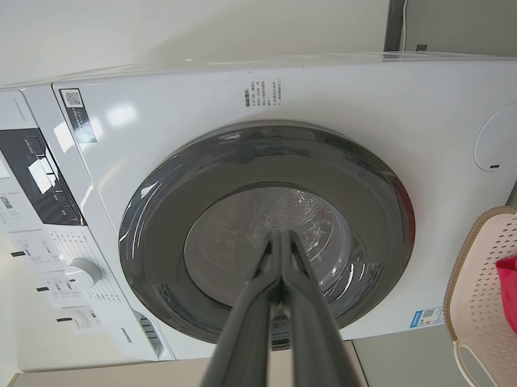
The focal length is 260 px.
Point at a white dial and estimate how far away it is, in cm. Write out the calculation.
Pixel: (83, 273)
Opposite edges: (72, 262), (94, 284)
Span in the image = sqrt((94 - 72)^2 + (284 - 262)^2) = 31 px
Physical span: about 5.5 cm
Distance from the camera = focal length * physical span / span in the image = 260 * 5.5 / 31 = 46.1 cm
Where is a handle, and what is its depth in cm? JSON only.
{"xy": [457, 344], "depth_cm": 48.7}
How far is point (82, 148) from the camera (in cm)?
37.5
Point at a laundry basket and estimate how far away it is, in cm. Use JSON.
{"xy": [507, 226], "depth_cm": 40.7}
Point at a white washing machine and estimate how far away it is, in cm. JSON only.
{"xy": [358, 149], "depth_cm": 36.0}
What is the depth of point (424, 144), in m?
0.416
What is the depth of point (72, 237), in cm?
45.5
